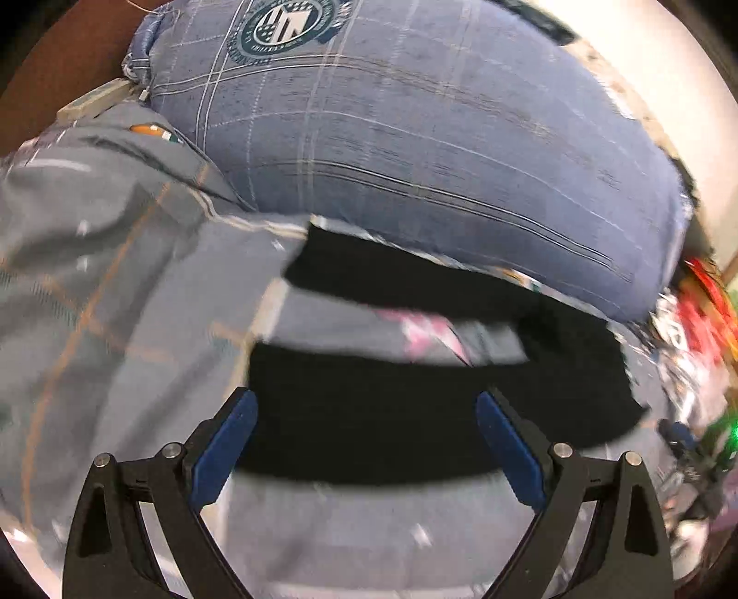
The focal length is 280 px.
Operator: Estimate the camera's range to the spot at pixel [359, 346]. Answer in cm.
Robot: 24.5
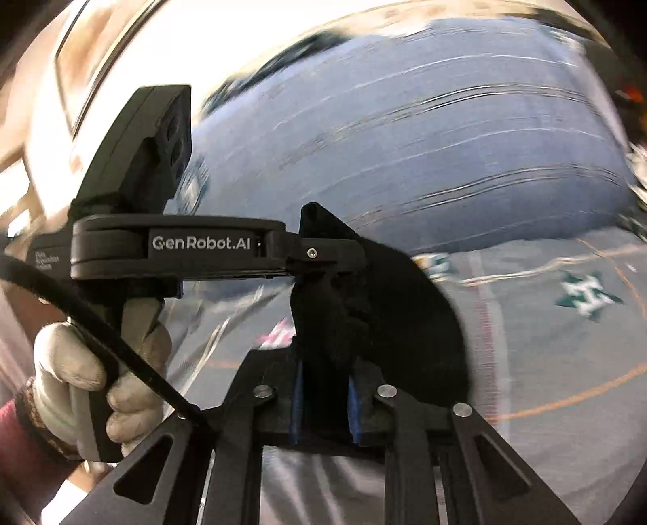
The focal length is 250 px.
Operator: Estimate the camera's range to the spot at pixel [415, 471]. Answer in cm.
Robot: 4.4
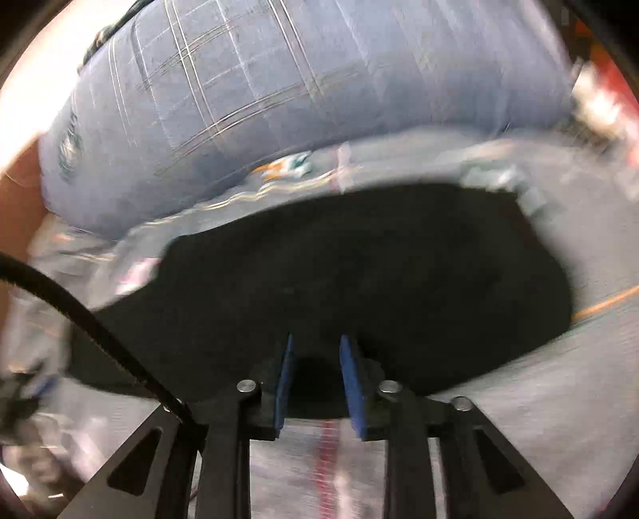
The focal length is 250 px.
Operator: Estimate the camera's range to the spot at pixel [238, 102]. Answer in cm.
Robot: 26.0
